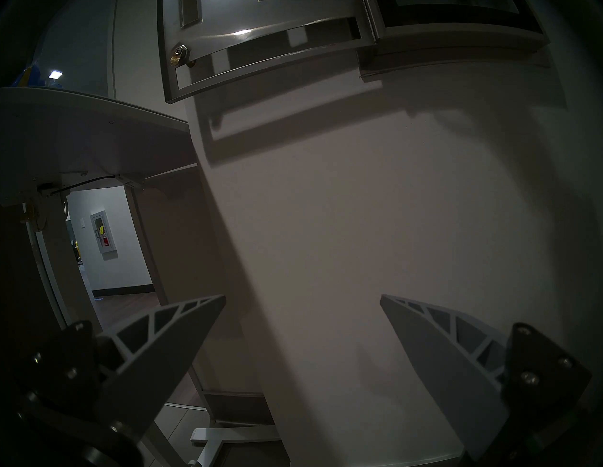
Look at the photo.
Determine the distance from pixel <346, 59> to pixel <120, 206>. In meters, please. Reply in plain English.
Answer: Pixel <346, 59> and pixel <120, 206> sit about 3.218 m from each other.
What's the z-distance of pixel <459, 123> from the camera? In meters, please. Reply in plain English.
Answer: Pixel <459, 123> lies at roughly 0.301 m from the camera.
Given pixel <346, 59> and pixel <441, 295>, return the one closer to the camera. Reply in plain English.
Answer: In the depth comparison of pixel <346, 59> and pixel <441, 295>, the closer one is pixel <346, 59>.
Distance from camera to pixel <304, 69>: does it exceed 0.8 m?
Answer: no
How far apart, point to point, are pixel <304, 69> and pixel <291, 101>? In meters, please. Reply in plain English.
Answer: From pixel <304, 69> to pixel <291, 101> it is 0.051 m.
